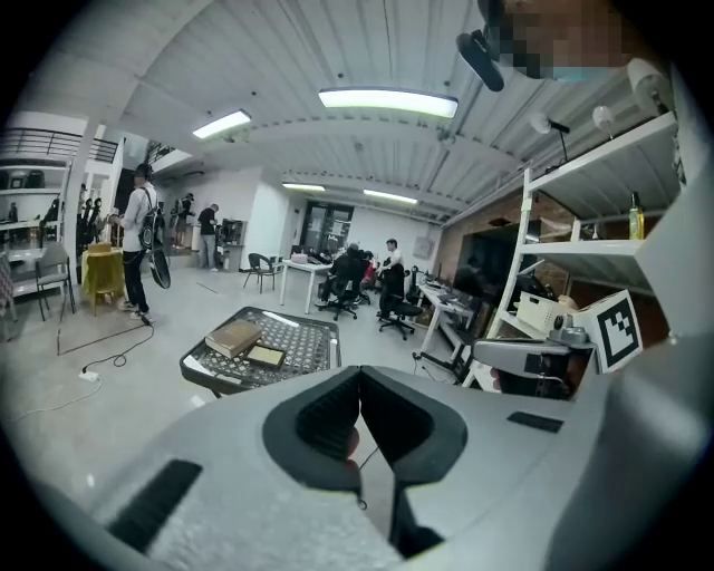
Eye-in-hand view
Is pixel (335, 215) at a shallower depth than pixel (469, 287)? Return a boolean. False
Depth to pixel (369, 135), please. 1.79 m
So how far away from us is pixel (237, 307) in this picture? 2.17 m
Does the camera see pixel (304, 274) at a greater distance than pixel (513, 288)? Return a boolean. True
Based on this photo, what's the distance between pixel (369, 135) and pixel (469, 287)? 2.26 m
